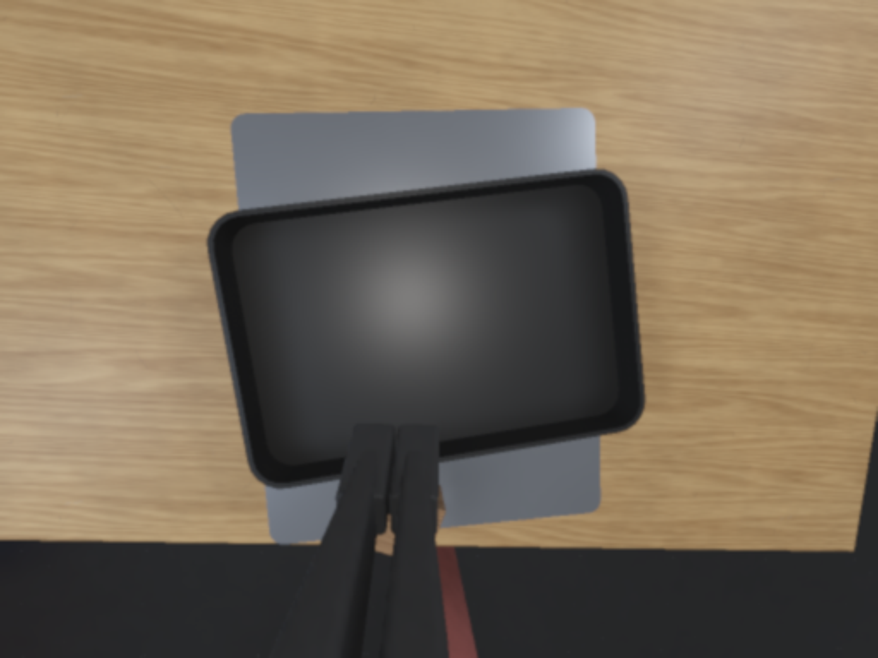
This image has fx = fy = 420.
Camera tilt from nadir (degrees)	7 degrees
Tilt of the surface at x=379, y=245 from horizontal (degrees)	0 degrees
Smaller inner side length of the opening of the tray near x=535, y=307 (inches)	7 in
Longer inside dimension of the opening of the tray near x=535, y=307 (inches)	11 in
